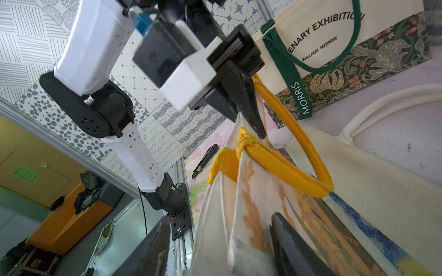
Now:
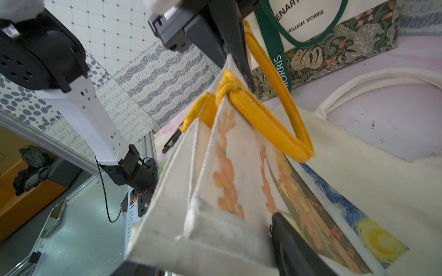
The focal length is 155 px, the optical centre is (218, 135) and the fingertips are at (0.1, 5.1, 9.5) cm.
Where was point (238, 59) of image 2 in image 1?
[247, 114]
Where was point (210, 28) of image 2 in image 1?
[223, 95]
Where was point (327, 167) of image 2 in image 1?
[356, 196]
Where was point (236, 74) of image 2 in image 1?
[249, 129]
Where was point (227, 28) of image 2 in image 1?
[236, 94]
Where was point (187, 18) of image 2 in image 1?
[206, 91]
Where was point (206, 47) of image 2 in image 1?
[221, 107]
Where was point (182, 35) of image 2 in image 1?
[203, 101]
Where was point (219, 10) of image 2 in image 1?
[229, 84]
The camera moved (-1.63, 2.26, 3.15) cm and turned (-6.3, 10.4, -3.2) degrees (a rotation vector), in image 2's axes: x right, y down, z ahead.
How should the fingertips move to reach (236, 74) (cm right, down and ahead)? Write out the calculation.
In image 1: (249, 129)
Lens distortion: small, but non-square pixels can throw off triangulation
Depth by eye ≈ 13.1 cm
Right of the camera ≈ 1.5 cm
Down from the camera ≈ -4.8 cm
From the fingertips = (right, down, depth) - fingertips = (1.5, -4.8, 13.1) - (0.1, 5.1, 9.5) = (1.4, -9.9, 3.6) cm
Between the fingers? no
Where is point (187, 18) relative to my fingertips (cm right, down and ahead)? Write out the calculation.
In image 1: (206, 91)
Lens distortion: small, but non-square pixels can throw off triangulation
Depth by eye ≈ 13.2 cm
Right of the camera ≈ -2.7 cm
Down from the camera ≈ -9.2 cm
From the fingertips = (right, down, depth) - fingertips = (-2.7, -9.2, 13.2) - (0.1, 5.1, 9.5) = (-2.8, -14.3, 3.7) cm
Between the fingers? no
